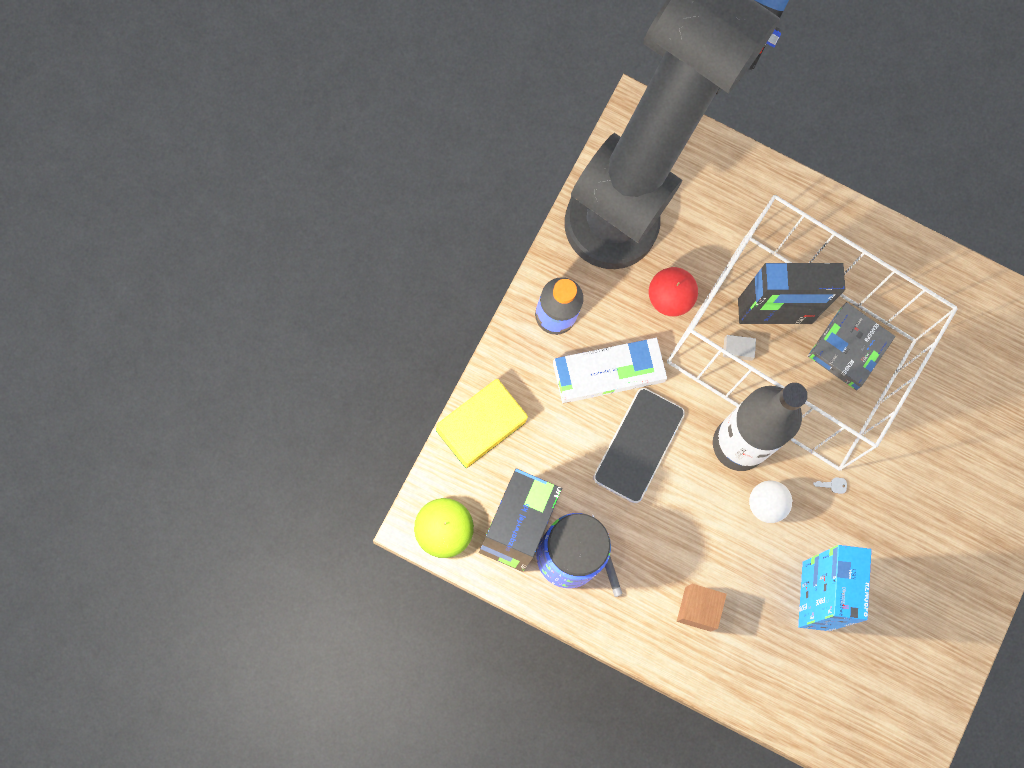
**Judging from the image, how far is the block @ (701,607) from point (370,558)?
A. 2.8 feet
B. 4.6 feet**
A. 2.8 feet

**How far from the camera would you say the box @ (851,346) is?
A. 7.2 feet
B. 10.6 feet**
A. 7.2 feet

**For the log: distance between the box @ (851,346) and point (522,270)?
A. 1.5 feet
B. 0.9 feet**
A. 1.5 feet

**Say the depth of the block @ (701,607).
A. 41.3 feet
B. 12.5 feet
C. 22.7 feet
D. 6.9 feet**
D. 6.9 feet

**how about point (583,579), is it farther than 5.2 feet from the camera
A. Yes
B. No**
A. Yes

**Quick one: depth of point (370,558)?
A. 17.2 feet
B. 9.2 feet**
B. 9.2 feet

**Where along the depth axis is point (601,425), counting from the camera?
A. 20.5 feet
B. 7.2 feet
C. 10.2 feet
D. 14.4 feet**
B. 7.2 feet

